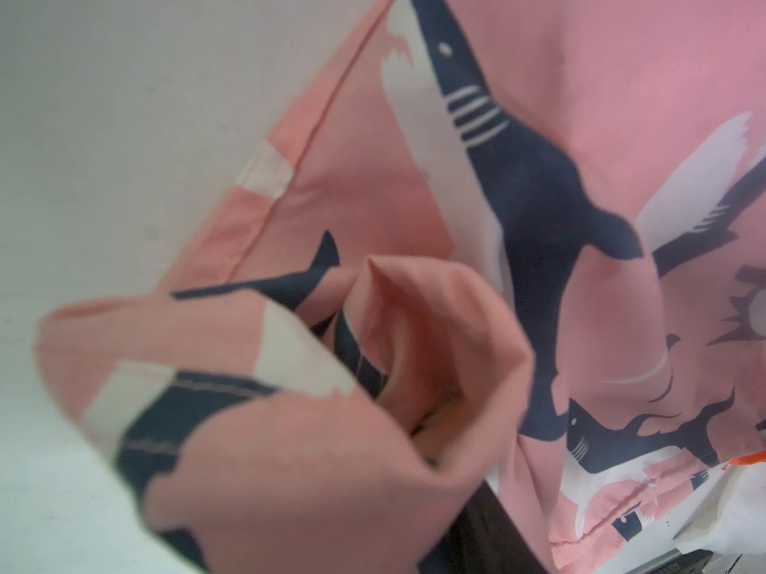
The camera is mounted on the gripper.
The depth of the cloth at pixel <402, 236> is 0.09 m.
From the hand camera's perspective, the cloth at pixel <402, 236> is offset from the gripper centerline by 0.06 m up.
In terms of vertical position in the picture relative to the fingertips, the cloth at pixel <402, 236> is further up.
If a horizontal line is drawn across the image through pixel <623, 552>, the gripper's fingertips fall above it.
